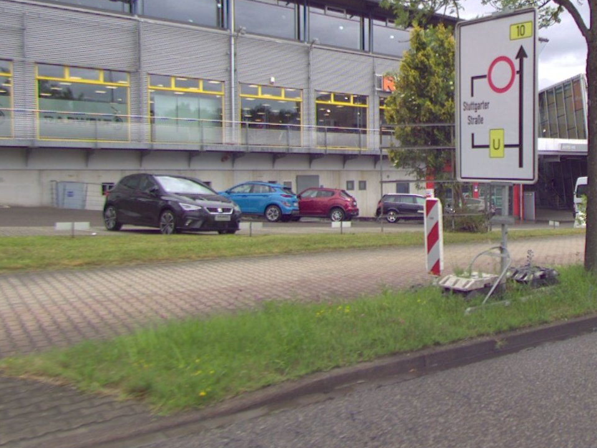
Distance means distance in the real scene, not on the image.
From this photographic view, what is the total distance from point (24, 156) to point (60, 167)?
1236mm

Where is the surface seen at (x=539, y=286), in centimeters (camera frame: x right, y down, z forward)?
(306, 77, 754)

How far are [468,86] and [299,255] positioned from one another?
547 cm

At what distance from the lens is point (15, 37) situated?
25.1 meters

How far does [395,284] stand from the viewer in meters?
8.76

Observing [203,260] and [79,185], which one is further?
[79,185]

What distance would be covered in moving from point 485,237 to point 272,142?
15160 mm

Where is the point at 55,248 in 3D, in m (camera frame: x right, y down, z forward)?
(-4.00, 0.37, 11.37)

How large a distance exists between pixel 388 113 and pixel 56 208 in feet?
45.9

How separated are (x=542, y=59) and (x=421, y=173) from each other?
1056 cm

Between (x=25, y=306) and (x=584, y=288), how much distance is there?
672 cm

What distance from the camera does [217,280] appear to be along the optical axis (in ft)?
30.5

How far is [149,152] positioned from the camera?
26.4 m

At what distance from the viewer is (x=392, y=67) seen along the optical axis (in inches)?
706

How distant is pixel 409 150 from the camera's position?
17.6 m

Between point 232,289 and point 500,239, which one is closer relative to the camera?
point 232,289

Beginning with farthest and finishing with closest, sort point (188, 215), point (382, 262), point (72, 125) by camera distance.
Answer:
point (72, 125)
point (188, 215)
point (382, 262)

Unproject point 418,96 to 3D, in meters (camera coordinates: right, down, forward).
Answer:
(3.35, -3.42, 16.89)

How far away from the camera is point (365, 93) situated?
3317 cm

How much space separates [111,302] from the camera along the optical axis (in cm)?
786

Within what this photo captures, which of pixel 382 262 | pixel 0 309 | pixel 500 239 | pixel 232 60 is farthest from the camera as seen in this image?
pixel 232 60

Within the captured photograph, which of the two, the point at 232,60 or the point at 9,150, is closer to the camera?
the point at 9,150

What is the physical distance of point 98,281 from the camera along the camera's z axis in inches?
363
